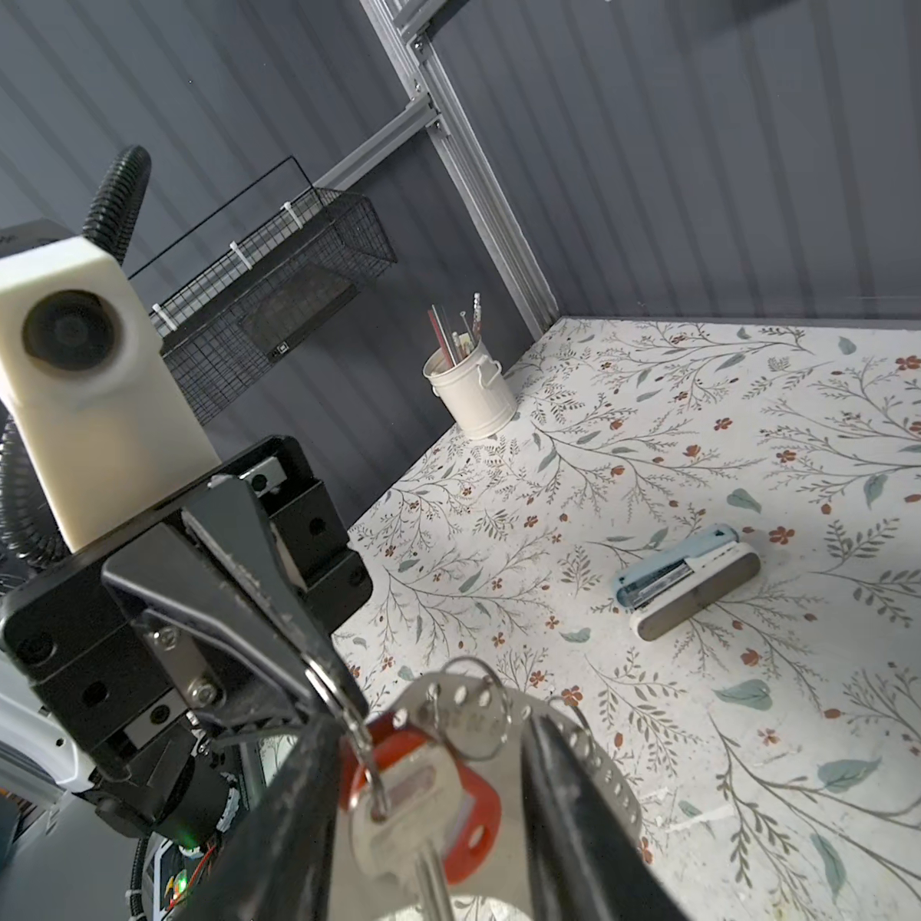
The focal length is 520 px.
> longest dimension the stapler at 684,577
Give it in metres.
0.095 metres
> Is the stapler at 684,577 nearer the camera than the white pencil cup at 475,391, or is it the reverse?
the stapler
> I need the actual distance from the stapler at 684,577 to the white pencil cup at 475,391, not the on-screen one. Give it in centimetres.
38.5 centimetres
